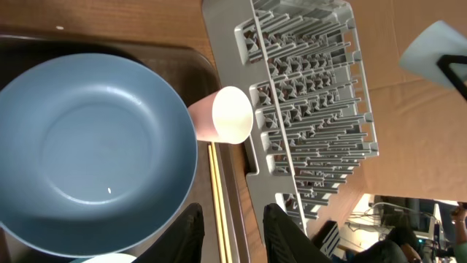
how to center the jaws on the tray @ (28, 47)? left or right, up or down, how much left by 21.0 cm; up by 4.4 cm
